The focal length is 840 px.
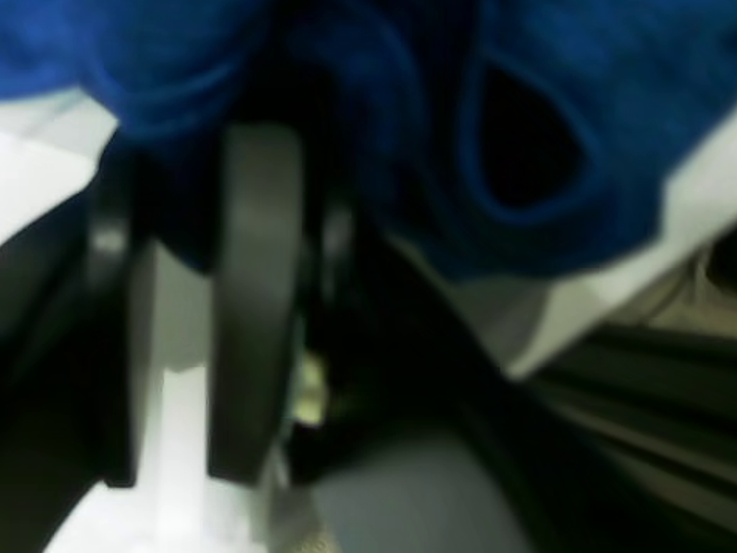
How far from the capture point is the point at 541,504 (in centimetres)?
6.6

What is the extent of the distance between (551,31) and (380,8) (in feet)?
0.086

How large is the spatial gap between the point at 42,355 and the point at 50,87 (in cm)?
6.8

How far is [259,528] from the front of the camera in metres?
0.150

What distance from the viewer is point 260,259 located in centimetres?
9.2

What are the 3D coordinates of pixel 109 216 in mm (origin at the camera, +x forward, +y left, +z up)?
(87, 28, 6)

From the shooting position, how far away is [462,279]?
0.145m

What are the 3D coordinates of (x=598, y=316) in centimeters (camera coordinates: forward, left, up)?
(16.3, -4.0, -0.7)

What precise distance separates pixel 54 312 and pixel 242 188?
24 millimetres

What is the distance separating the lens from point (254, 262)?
9.2 cm

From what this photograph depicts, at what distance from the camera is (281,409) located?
0.100 metres

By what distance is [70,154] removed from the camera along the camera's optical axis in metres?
0.144

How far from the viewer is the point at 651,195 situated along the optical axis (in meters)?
0.142

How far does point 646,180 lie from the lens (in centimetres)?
14.2

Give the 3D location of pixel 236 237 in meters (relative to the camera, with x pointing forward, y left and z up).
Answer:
(0.091, 0.015, 0.004)
